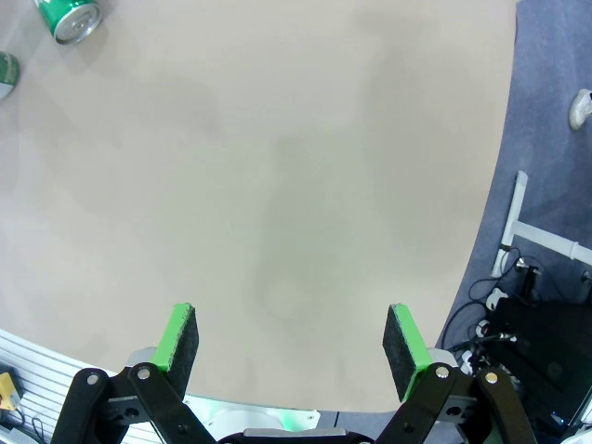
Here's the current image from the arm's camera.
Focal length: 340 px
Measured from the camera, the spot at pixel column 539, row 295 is 142 centimeters away.
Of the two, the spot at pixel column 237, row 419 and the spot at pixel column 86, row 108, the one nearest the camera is the spot at pixel column 86, row 108.
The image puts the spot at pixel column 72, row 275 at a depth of 30 centimeters.
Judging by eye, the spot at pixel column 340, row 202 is 32 centimeters from the camera.
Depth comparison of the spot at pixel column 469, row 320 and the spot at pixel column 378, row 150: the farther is the spot at pixel column 469, row 320.
